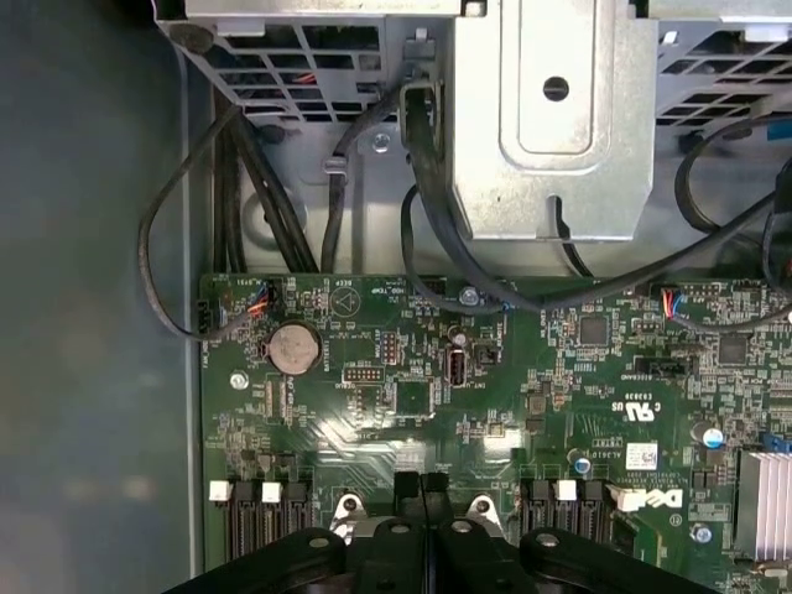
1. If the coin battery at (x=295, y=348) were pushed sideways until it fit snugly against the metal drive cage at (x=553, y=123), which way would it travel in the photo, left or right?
Right
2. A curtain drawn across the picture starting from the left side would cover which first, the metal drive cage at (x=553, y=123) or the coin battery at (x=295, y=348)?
The coin battery
